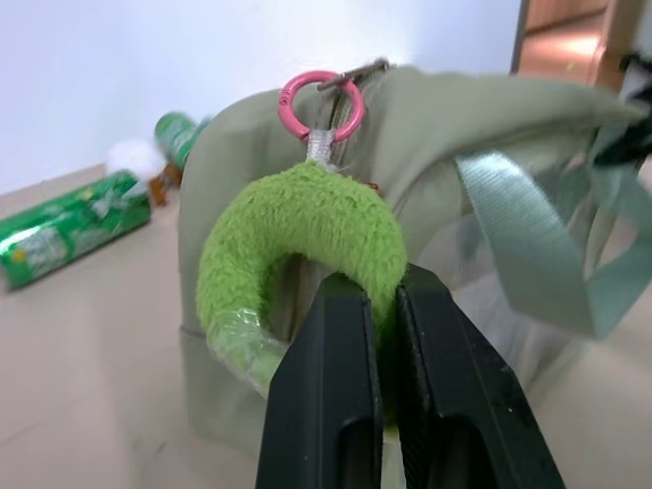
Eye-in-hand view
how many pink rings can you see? just one
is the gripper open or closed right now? closed on the fuzzy green thing
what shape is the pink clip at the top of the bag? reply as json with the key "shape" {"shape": "ring"}
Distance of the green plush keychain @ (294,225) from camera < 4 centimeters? No.
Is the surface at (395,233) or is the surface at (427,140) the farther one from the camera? The surface at (427,140).
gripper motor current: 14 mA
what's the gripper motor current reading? 14 mA
